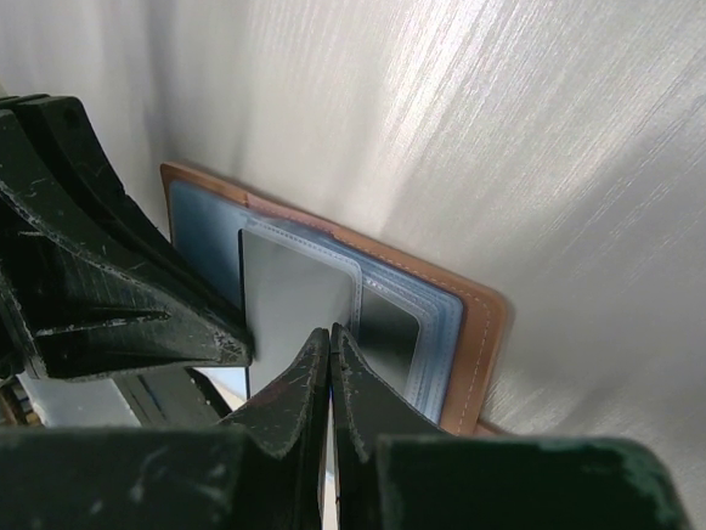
lens-to-spot at pixel x=510, y=242 distance ... 11.3 centimeters
the spot at pixel x=179, y=357 depth from viewpoint ... 18.8 centimeters
the spot at pixel x=33, y=167 distance from viewpoint ... 15.5 centimeters
depth margin the spot at pixel x=242, y=342 over the spot at pixel x=394, y=74 ... 6.3 centimeters
real distance the spot at pixel x=394, y=74 to the spot at pixel x=304, y=367 ... 7.5 centimeters
camera depth of the spot at pixel x=304, y=367 ... 10.6 centimeters
